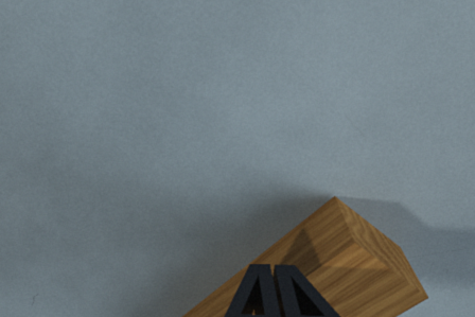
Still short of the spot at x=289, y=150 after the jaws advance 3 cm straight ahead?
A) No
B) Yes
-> A
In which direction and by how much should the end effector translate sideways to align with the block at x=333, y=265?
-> right by 15 mm
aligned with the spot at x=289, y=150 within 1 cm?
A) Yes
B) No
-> B
